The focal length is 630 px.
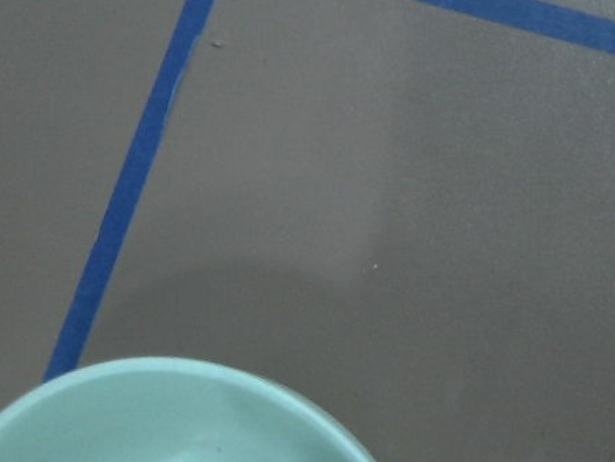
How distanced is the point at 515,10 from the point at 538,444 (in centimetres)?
13.4

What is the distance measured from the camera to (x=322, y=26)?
209 mm

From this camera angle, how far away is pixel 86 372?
17.9cm

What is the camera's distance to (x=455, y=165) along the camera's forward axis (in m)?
0.195

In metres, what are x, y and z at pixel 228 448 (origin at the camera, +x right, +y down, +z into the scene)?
(-0.024, 0.066, 0.194)

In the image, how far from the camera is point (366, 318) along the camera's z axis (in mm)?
198

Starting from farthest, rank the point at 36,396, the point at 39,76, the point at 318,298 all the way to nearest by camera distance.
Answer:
the point at 39,76
the point at 318,298
the point at 36,396

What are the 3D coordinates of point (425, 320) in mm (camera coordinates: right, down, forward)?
(36, 28, 193)

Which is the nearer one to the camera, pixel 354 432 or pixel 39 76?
pixel 354 432

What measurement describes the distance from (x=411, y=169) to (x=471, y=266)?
0.036m

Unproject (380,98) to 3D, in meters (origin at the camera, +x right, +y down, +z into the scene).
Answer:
(0.023, -0.043, 0.203)

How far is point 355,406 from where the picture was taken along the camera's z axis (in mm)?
196

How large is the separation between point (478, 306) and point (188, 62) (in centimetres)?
12.6

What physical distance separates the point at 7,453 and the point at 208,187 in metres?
0.096

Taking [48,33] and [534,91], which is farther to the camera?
[48,33]

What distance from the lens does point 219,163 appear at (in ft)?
0.701

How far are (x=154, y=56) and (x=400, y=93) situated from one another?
87 millimetres

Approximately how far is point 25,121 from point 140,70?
0.046 meters

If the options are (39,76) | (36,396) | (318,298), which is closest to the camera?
(36,396)

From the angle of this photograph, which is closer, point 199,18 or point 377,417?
point 377,417

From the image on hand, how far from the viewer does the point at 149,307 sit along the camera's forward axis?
215 millimetres

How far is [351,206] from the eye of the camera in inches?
7.95

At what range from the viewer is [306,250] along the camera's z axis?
0.204 meters
